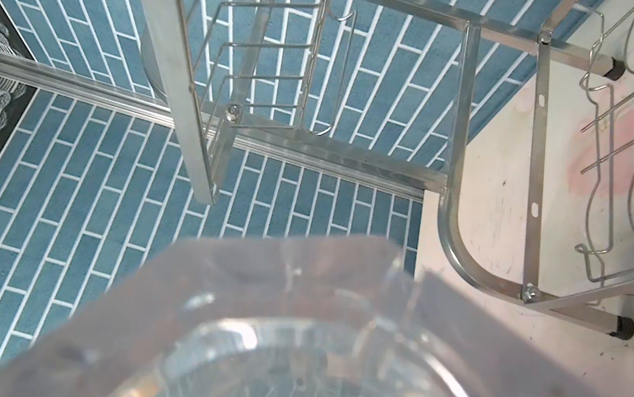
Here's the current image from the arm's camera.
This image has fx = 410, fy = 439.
Looking through the camera, the spot at [57, 302] is about 67.7 centimetres away.
In the depth comparison of the spot at [52, 343] and the spot at [15, 277], the closer one is the spot at [52, 343].
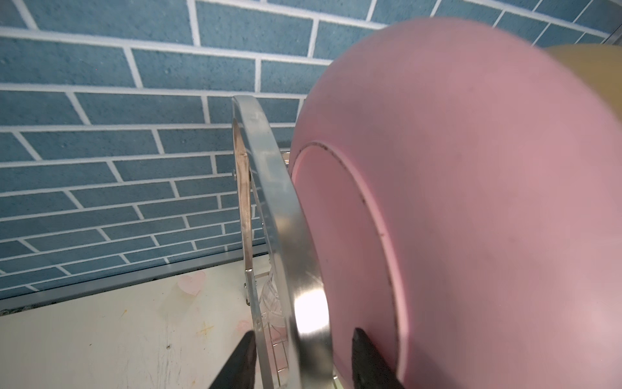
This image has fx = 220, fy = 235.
Looking through the camera, the matte pink plate at [471, 202] is about 5.0 centimetres away.
In the depth comparison of the spot at [277, 68] and the spot at [71, 308], the closer one is the spot at [277, 68].
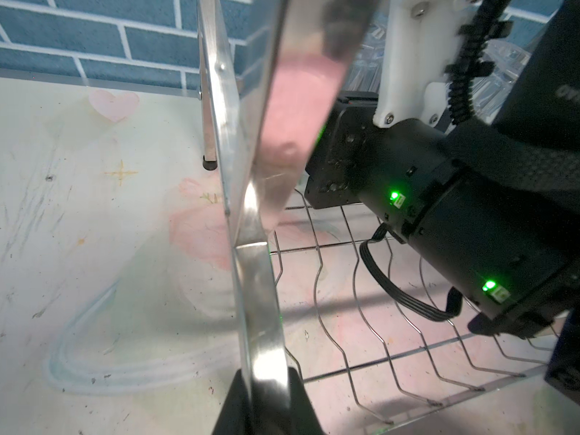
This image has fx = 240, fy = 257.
Looking through the camera, the spot at [491, 241] is about 10.5 centimetres away.
In the depth comparison of the spot at [146, 278] and the spot at [128, 50], the closer one is the spot at [146, 278].
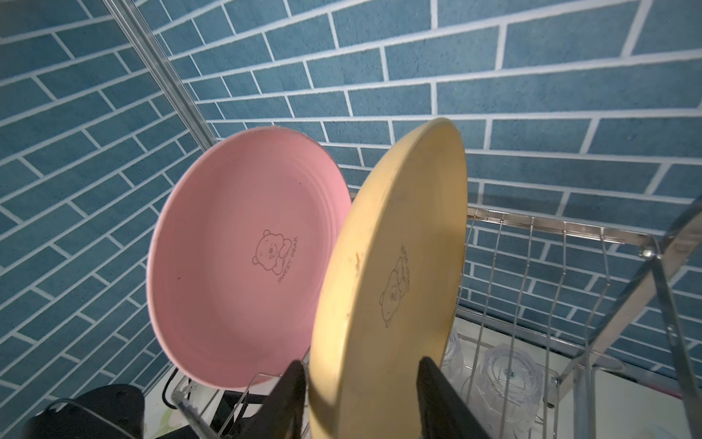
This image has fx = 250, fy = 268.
Looking through the camera, the spot at [293, 98] is about 40.8 centimetres away.
In the depth comparison of the spot at [283, 416] and the spot at [646, 323], the closer one is the spot at [283, 416].
